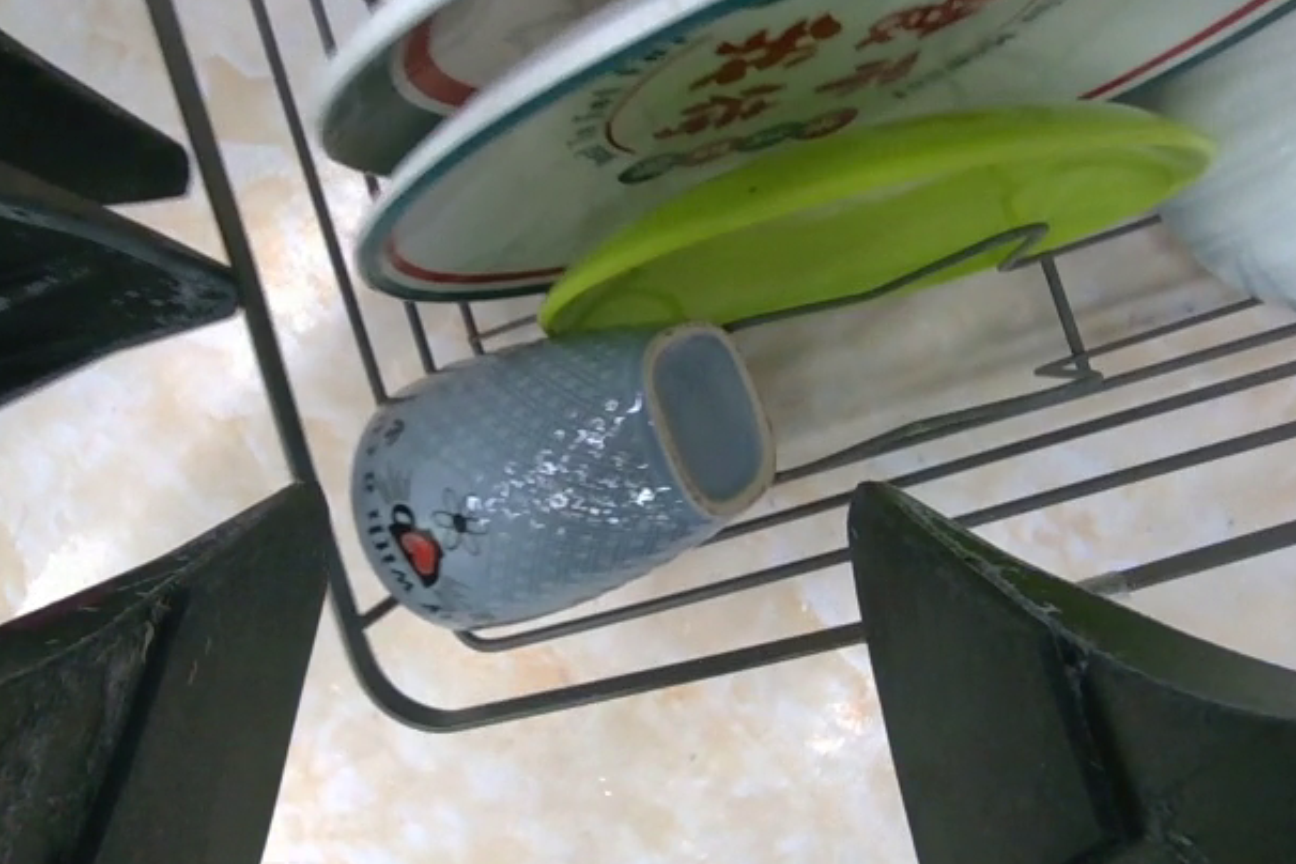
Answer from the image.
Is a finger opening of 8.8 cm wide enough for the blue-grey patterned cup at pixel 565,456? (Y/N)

Y

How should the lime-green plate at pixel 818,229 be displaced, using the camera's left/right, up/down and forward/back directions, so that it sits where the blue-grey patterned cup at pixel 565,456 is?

5.6 cm to the left, 5.0 cm down, 1.1 cm back

